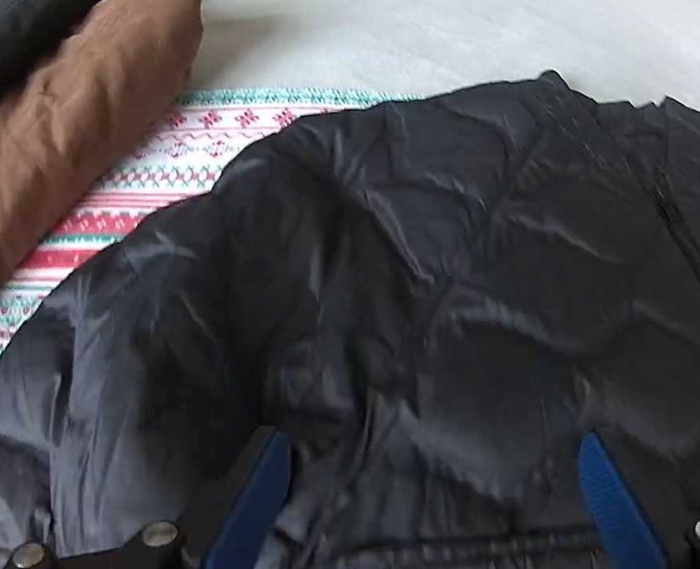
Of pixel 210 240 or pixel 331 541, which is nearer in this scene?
pixel 331 541

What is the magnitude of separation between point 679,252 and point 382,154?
194mm

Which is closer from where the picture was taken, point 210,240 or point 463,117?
point 210,240

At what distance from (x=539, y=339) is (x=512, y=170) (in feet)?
0.376

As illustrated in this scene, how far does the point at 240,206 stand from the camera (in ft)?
0.784

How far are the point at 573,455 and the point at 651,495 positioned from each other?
0.122 m

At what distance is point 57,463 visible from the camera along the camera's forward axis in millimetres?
176

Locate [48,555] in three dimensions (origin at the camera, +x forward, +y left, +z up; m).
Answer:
(0.071, 0.062, -0.050)

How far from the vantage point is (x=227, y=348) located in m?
0.202

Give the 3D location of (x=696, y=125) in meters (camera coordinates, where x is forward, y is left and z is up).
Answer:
(0.321, -0.285, 0.143)

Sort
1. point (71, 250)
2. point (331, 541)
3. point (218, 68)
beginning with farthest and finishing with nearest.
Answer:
point (218, 68) → point (71, 250) → point (331, 541)

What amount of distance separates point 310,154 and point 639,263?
0.201 metres

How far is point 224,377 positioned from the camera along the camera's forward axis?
195mm

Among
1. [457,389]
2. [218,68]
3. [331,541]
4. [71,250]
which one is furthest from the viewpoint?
[218,68]

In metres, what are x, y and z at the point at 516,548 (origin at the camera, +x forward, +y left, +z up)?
(0.163, -0.062, -0.104)

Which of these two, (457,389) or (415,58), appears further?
(415,58)

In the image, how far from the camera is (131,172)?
29.0 cm

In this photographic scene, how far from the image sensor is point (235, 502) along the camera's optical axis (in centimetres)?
8.5

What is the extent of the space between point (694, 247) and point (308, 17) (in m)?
0.366

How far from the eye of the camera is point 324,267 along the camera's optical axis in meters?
0.230

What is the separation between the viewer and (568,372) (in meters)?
0.209

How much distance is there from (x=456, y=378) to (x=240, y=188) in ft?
0.467

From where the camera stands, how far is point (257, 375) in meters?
0.204
